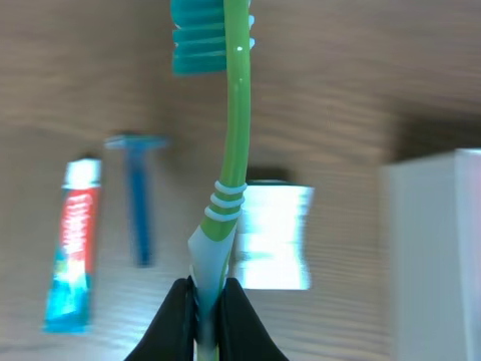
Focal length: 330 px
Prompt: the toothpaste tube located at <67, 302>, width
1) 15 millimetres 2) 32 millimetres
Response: 2

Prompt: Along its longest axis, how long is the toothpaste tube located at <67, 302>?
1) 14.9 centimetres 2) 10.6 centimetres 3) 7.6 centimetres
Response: 1

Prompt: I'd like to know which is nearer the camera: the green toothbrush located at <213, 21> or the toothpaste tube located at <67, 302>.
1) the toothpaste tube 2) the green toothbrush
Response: 2

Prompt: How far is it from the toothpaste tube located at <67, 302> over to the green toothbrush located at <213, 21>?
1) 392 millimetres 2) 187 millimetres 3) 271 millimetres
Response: 3

